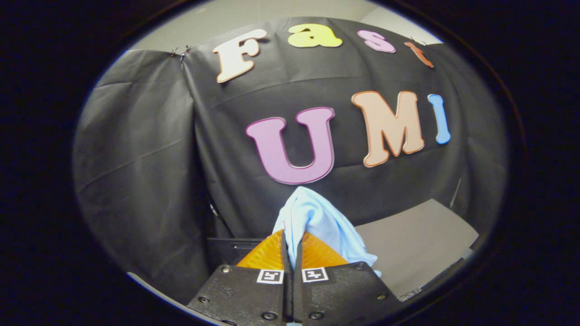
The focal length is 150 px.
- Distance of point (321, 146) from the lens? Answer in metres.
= 0.487
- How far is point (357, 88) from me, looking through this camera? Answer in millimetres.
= 416
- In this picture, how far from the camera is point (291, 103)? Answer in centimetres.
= 44.4
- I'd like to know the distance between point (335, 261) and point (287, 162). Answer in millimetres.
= 444
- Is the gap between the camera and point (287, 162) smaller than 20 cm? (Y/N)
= N
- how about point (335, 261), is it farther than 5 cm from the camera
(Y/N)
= Y
